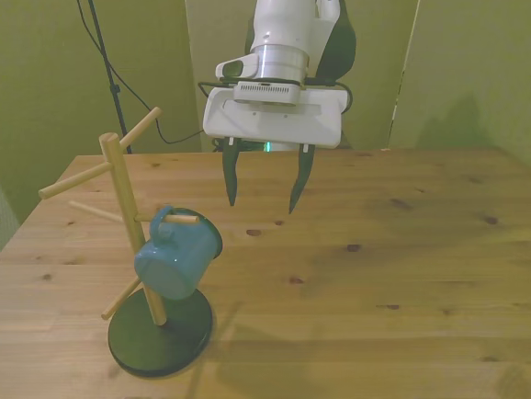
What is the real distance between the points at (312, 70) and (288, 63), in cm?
12.4
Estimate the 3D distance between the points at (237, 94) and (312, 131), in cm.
12.2
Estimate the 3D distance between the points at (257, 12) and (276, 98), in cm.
12.5
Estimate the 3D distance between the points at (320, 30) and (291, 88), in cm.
13.4
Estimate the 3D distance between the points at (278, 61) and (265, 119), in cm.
8.0
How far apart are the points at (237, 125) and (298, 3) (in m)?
0.18
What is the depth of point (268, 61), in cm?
48.8
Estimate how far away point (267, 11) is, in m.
0.49
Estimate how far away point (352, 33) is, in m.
0.57
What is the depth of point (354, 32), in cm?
58.0
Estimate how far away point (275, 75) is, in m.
0.48
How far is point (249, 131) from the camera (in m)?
0.52
